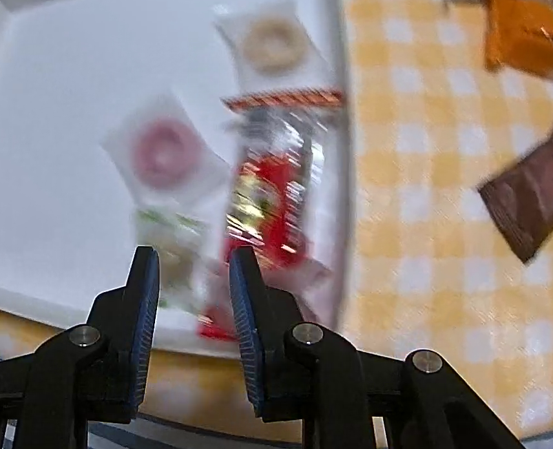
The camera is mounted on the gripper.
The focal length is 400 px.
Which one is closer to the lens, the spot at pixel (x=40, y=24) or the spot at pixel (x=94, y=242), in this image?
The spot at pixel (x=94, y=242)

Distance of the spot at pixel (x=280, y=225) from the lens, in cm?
18.7 cm

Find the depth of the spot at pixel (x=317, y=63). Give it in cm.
23.3 cm

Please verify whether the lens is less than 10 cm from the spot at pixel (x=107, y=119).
No

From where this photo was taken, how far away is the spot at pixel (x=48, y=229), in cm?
23.2 cm

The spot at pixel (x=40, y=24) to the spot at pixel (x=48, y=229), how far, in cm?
19.9 cm

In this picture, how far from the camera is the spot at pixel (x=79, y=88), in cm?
25.5 cm

